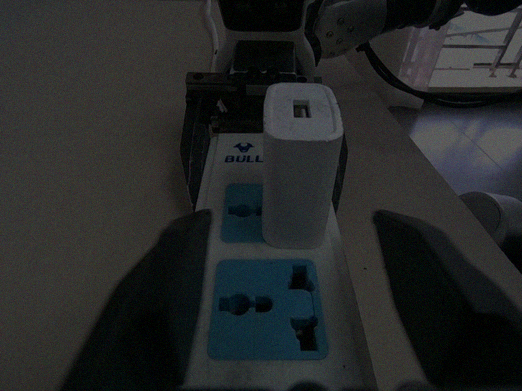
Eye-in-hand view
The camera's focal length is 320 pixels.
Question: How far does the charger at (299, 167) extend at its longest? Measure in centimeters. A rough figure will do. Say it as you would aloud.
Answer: six centimetres

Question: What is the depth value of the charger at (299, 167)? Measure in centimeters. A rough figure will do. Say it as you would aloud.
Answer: ten centimetres

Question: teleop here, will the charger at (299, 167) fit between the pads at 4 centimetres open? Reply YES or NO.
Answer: YES

